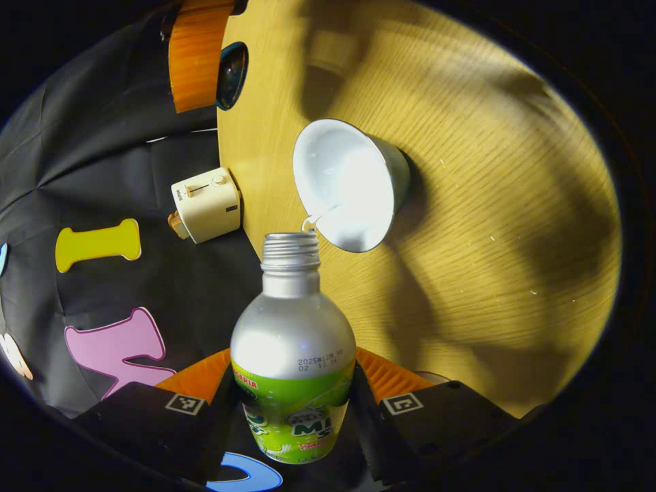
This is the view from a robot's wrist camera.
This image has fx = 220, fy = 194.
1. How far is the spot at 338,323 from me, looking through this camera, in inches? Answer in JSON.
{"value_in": 3.7}
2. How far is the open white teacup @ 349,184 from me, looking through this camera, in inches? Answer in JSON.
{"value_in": 5.3}
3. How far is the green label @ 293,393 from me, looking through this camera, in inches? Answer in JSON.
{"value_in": 2.9}
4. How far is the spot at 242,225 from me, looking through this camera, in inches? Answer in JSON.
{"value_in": 24.2}
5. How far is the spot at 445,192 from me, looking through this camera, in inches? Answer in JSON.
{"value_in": 4.3}
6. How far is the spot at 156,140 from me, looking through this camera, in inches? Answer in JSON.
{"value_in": 23.0}
